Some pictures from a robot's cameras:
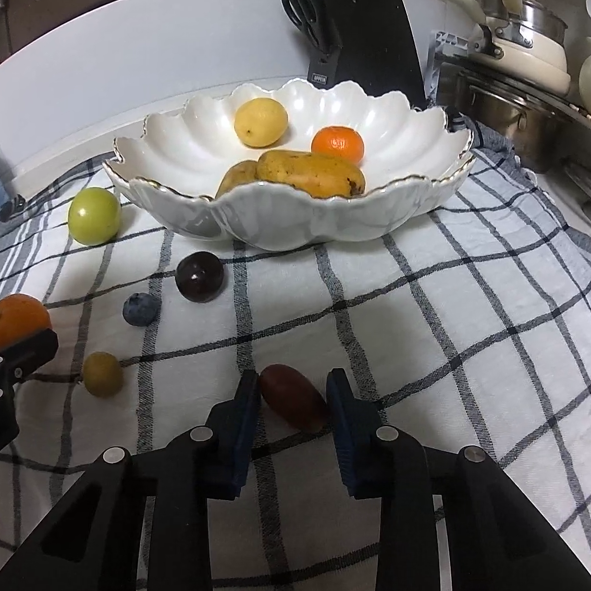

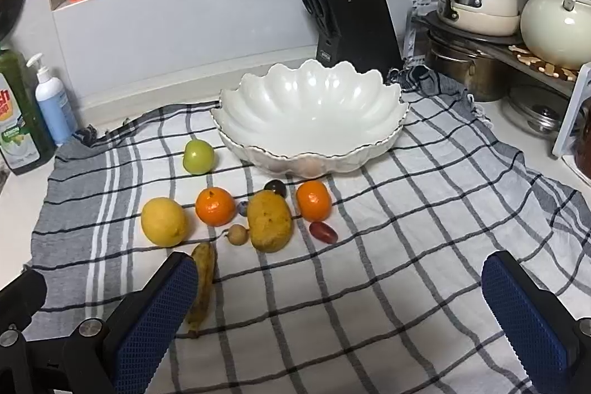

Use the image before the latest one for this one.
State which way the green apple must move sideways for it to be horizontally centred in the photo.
right
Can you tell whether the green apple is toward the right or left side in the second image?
left
